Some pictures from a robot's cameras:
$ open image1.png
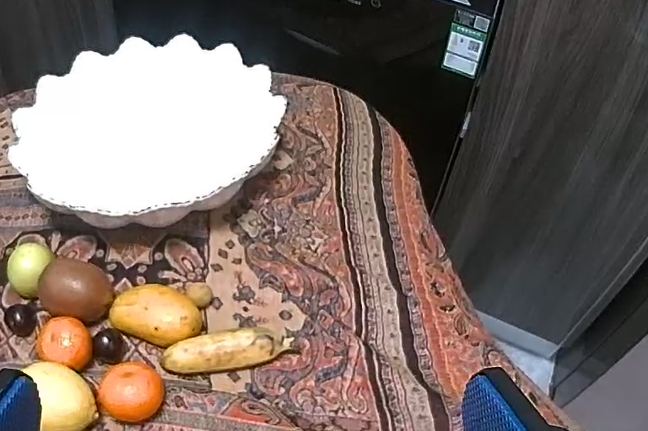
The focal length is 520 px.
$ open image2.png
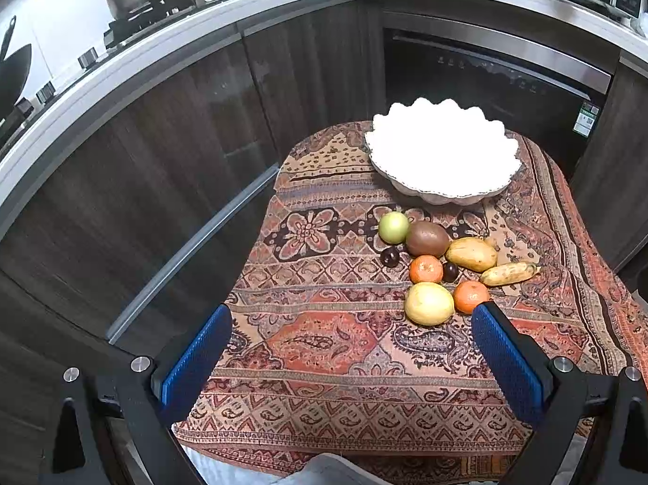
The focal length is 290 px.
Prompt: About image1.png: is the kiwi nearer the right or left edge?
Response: left

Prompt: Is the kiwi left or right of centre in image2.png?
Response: right

